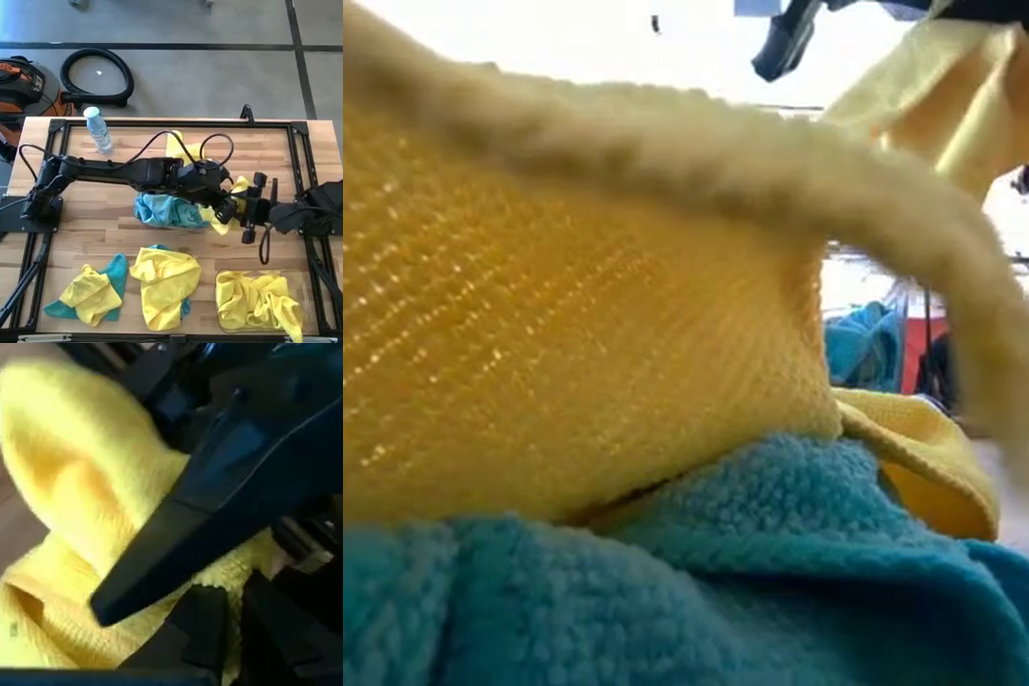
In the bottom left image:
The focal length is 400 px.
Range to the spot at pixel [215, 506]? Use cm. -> Depth: 9.4 cm.
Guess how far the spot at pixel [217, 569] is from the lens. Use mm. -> The spot at pixel [217, 569] sits about 101 mm away.
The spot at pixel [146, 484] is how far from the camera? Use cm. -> About 11.4 cm from the camera.
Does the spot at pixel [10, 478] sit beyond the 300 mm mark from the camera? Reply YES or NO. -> YES.
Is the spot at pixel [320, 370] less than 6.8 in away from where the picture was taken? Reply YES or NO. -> YES.
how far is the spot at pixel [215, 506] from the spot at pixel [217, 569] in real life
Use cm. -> They're about 1.8 cm apart.
